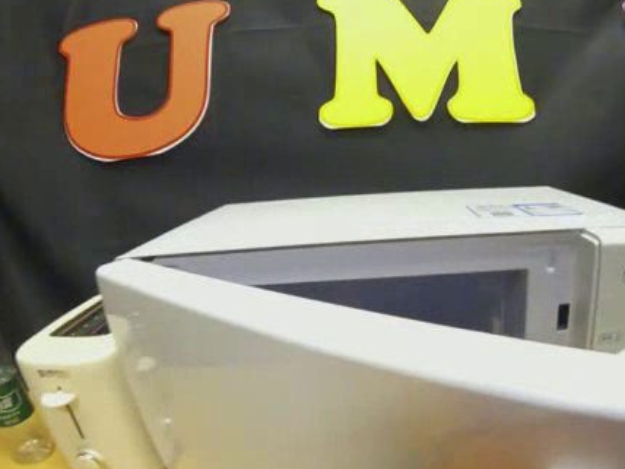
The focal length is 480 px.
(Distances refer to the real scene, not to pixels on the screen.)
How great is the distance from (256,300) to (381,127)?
22.84 inches

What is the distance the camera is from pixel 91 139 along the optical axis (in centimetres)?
71.5

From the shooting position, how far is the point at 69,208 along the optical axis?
0.724m

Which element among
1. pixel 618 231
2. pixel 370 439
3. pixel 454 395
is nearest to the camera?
pixel 454 395

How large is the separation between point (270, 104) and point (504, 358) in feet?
2.185

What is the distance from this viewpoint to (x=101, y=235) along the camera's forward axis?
0.732 meters

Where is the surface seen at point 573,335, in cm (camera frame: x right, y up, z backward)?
(18.1, -7.9, -28.2)

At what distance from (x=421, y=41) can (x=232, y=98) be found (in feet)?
1.051

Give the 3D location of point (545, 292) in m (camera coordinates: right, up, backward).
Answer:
(0.160, -0.044, -0.290)

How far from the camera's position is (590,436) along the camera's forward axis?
3.89 inches

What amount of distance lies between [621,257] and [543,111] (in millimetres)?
551

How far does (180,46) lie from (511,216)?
0.633 metres

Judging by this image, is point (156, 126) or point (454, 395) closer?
point (454, 395)

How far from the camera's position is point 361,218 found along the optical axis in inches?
14.68

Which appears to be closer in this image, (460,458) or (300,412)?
(460,458)

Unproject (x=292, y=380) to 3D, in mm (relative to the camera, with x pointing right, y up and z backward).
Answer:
(-9, -63, -172)

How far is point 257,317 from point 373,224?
17.5cm

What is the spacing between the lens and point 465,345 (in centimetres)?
14.0

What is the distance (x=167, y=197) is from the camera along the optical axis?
0.732 meters

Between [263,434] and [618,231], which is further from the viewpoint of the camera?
[618,231]

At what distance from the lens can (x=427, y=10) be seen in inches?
27.27

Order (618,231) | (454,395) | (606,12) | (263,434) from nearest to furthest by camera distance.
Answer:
(454,395) < (263,434) < (618,231) < (606,12)

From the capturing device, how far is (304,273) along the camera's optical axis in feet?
0.996
